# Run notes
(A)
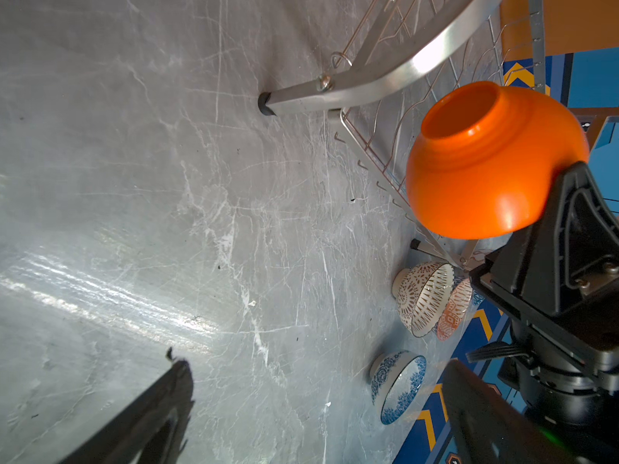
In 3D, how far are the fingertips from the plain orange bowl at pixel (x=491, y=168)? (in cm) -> 14.1 centimetres, roughly.
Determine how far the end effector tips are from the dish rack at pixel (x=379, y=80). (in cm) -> Distance is 12.7 centimetres.
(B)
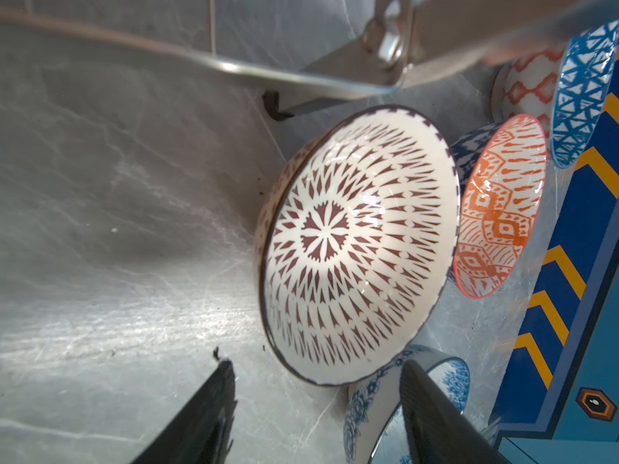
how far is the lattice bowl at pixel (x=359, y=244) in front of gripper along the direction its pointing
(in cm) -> I'd say 7.4 centimetres.
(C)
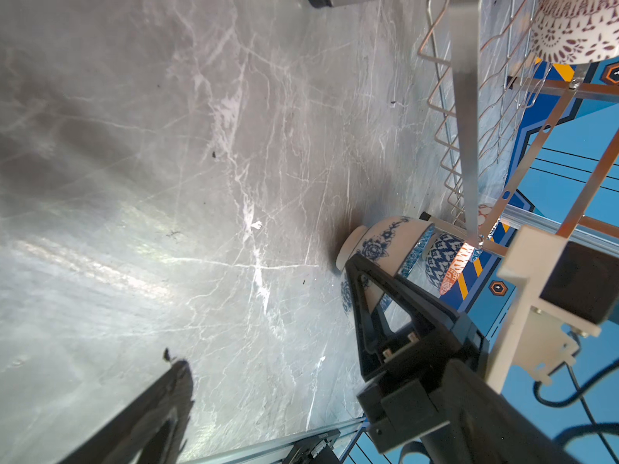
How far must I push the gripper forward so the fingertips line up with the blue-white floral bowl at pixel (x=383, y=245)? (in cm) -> It's 11.9 centimetres.
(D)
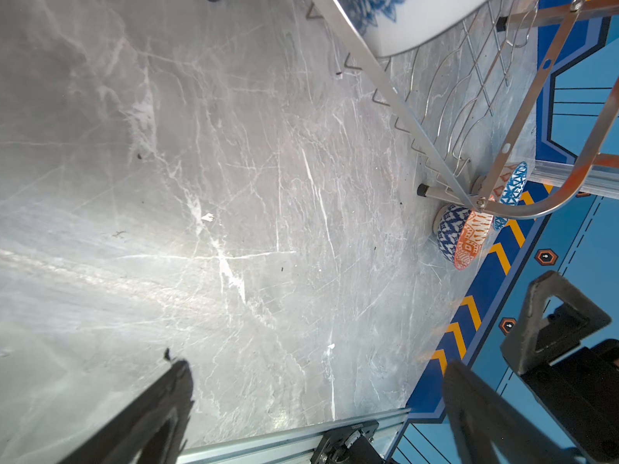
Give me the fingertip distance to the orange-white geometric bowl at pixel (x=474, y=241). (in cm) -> About 44.0 centimetres.
